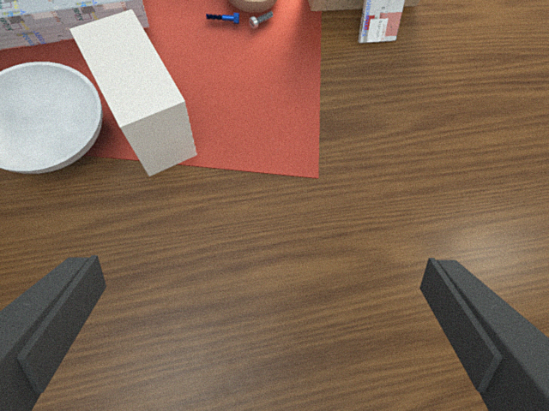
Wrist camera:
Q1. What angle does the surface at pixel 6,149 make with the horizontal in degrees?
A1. 42°

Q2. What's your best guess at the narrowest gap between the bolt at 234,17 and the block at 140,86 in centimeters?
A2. 9.2 cm

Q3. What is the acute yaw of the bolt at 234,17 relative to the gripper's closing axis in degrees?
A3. 2°

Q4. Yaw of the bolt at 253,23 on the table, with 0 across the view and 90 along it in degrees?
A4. 37°

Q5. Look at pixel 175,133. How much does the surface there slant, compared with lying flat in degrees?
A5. 90°

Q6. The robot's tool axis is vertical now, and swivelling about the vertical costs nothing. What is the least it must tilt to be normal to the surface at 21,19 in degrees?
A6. 89°

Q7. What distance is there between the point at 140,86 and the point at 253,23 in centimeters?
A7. 18.2 cm

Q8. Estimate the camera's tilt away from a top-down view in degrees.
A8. 19°

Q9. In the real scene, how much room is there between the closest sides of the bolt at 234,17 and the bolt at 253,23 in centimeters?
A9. 1.0 cm

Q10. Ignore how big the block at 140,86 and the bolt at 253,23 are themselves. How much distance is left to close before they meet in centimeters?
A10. 12.1 cm

